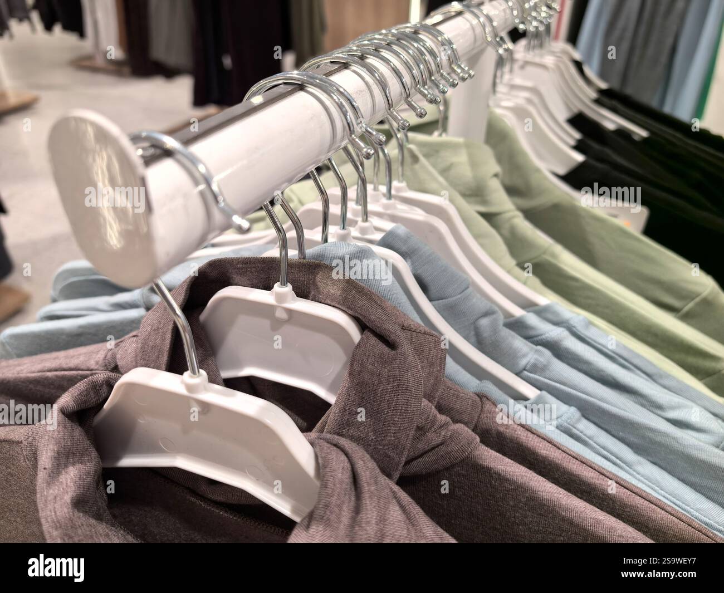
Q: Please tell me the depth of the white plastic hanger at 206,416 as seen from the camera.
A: It's roughly 39.5 centimeters from the lens.
